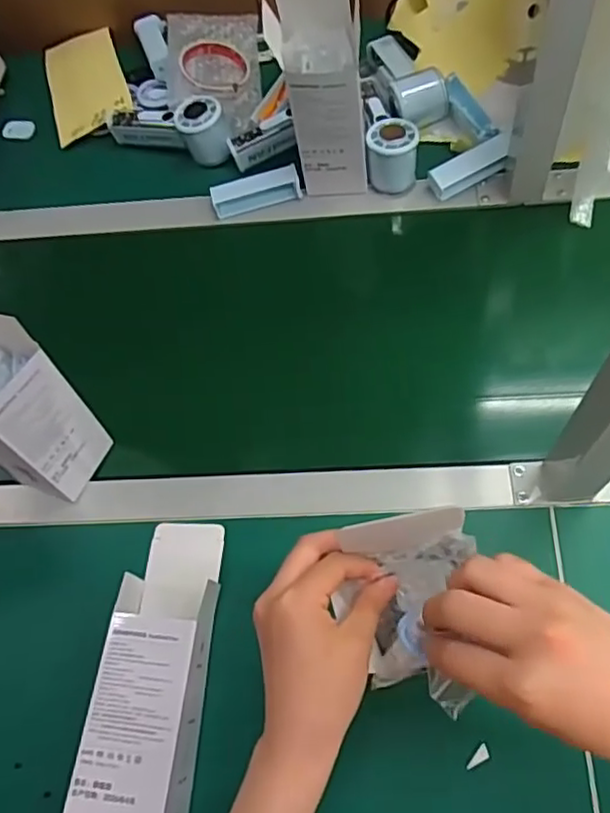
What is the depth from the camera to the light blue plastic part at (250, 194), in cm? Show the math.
Opposite edges: (212, 205), (299, 180)
Physical size parallel to the image plane ≈ 10.3 cm
Apparent size = √((299 − 212)² + (205 − 180)²) = 91 px
Focal length ≈ 620 px
Depth = focal length × physical size / apparent size = 620 × 10.3 / 91 = 70.2 cm
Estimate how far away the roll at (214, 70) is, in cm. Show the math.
Opposite edges: (180, 67), (249, 67)
Physical size parallel to the image plane ≈ 8.6 cm
Apparent size = 249 − 180 = 69 px
Depth = focal length × physical size / apparent size = 620 × 8.6 / 69 = 77.3 cm
